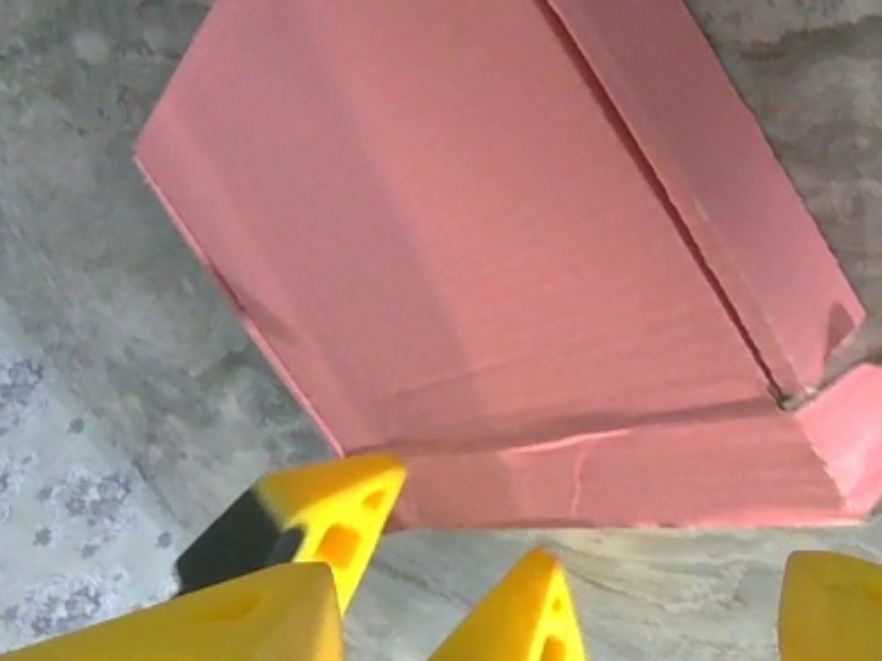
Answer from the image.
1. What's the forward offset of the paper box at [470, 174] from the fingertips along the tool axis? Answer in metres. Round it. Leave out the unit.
0.10
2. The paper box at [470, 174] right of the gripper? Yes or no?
No
